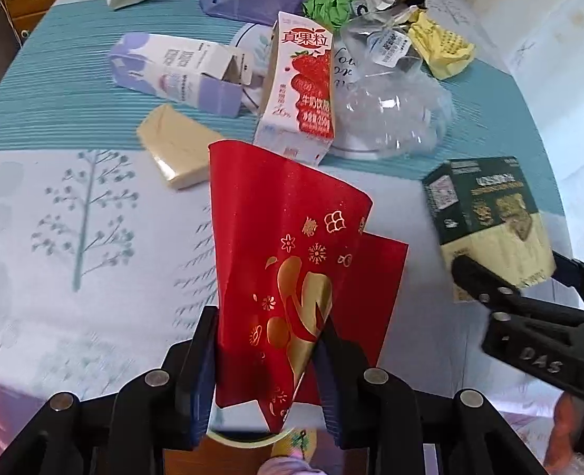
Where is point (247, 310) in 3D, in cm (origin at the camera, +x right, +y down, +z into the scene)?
(-1.3, 2.2, 9.6)

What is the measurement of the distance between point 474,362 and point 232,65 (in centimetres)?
34.0

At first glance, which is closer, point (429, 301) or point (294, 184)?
point (294, 184)

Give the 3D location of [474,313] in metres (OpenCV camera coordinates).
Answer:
(0.169, 0.069, 0.258)

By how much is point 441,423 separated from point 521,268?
0.19 metres

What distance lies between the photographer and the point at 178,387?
0.07 meters

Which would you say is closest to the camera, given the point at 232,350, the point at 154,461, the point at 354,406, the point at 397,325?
the point at 154,461

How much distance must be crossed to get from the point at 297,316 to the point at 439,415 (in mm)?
51

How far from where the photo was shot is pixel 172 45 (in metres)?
0.24

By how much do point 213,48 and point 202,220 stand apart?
6.00 inches

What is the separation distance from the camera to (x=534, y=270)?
0.19 m

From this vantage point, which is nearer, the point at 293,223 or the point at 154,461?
the point at 154,461

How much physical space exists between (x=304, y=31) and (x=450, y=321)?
0.29 meters

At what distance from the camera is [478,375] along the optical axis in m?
0.24

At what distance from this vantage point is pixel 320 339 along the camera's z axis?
98 millimetres

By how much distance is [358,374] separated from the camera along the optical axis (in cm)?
8.2

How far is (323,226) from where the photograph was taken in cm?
9.4

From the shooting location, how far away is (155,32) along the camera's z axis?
29.0cm

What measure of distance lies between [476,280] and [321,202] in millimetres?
144

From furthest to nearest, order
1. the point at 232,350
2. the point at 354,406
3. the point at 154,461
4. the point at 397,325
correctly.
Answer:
1. the point at 397,325
2. the point at 232,350
3. the point at 354,406
4. the point at 154,461

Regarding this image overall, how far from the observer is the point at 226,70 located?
24.3 centimetres

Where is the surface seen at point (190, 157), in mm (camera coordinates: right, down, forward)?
(-75, -60, 227)

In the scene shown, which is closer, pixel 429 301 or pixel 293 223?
pixel 293 223
